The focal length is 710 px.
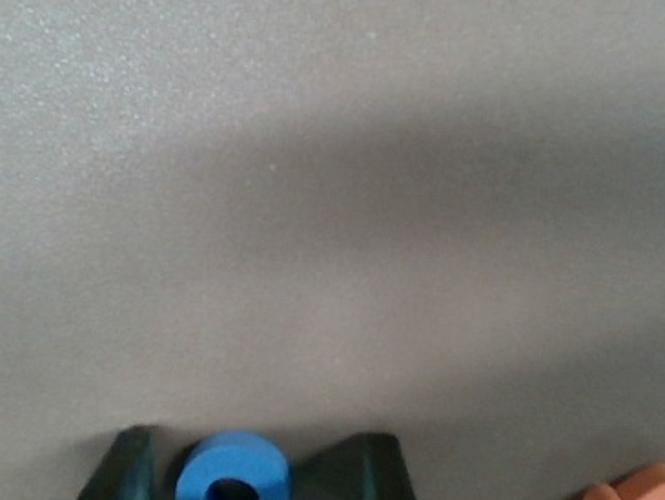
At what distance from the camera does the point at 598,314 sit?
15.1 cm

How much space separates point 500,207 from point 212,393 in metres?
0.073

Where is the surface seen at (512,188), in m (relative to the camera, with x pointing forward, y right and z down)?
(0.146, 0.037, -0.013)

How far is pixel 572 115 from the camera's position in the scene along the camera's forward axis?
143 mm

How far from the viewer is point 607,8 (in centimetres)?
13.9

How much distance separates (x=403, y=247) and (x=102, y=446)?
80 millimetres

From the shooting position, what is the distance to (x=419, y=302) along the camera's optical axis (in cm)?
15.1

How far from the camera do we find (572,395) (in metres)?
0.154

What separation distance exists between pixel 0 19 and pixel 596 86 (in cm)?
12.2

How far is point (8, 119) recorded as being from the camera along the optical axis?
0.144 metres

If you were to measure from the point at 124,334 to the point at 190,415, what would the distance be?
23 mm

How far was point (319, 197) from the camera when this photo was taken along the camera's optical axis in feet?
0.480

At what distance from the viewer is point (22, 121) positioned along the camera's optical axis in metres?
0.144

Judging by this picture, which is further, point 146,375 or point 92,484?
point 146,375

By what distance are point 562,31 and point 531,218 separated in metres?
0.038

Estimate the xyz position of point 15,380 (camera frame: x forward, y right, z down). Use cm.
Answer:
(15.5, -7.0, 2.9)

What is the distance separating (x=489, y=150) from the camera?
0.473 ft

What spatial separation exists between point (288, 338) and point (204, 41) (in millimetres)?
65

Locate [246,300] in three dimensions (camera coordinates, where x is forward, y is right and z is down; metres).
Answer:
(0.151, -0.018, 0.011)
